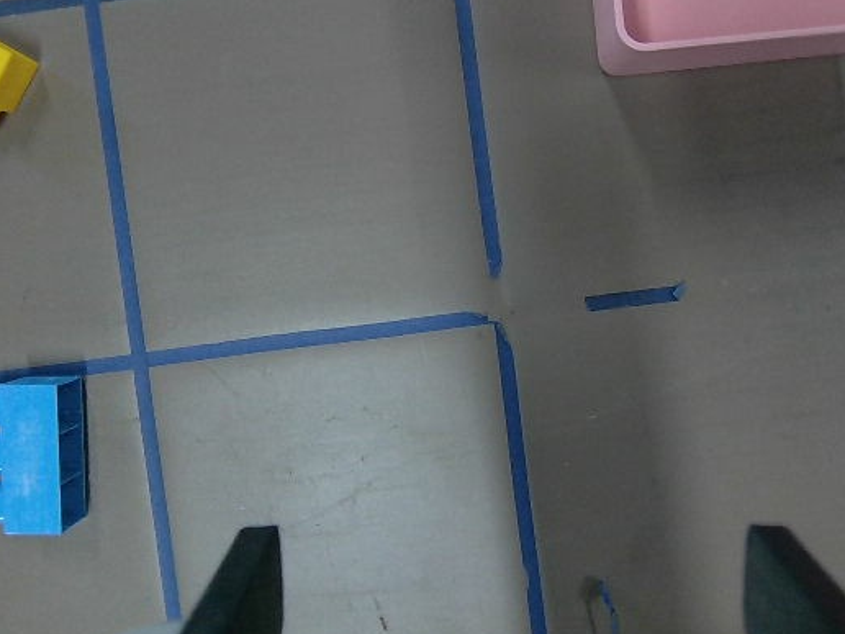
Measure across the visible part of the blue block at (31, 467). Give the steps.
Actual size ~ 9.8 cm
Opposite edges: (29, 379), (34, 534)
Size in pixels = sqrt((34 - 29)**2 + (534 - 379)**2) = 155 px
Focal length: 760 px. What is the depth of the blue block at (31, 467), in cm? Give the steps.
Depth = focal length * actual size / size in pixels = 760 * 9.8 / 155 = 48.1 cm
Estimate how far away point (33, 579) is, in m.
0.508
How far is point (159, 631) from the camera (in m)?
0.506
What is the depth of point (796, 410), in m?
0.497
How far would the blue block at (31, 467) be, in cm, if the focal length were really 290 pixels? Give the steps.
Depth = focal length * actual size / size in pixels = 290 * 9.8 / 155 = 18.3 cm
